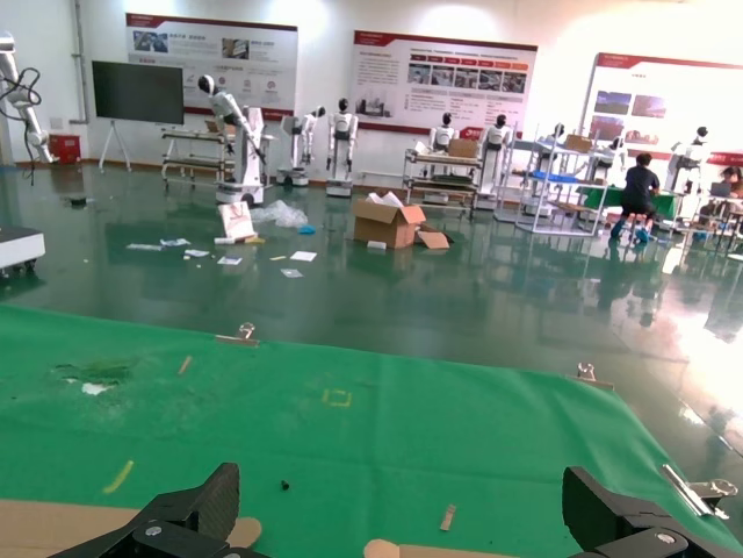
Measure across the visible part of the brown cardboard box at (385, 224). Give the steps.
Actual span ~ 57.7 cm
Opposite edges: (355, 221), (415, 228)
Span in pixels = sqrt((415 - 355)**2 + (228 - 221)**2) = 60 px
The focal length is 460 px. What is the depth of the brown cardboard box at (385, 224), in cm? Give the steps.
Distance from the camera = focal length * actual span / span in pixels = 460 * 57.7 / 60 = 442.4 cm
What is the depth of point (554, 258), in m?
4.92
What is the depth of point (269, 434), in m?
0.55
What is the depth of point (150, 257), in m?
3.53
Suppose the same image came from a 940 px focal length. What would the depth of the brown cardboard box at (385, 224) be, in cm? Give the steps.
Distance from the camera = focal length * actual span / span in pixels = 940 * 57.7 / 60 = 904.0 cm
